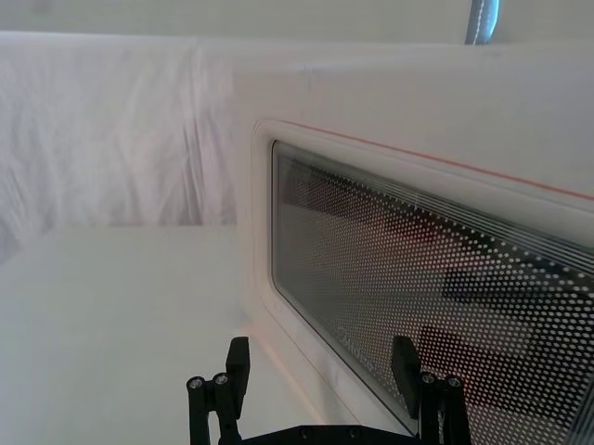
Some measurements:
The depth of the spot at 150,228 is 62.3 centimetres.
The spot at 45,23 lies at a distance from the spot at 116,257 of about 59.3 centimetres.
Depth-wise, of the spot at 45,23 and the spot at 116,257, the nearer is the spot at 116,257.
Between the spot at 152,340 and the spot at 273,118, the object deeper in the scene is the spot at 152,340.
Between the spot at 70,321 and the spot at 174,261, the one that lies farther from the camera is the spot at 174,261.
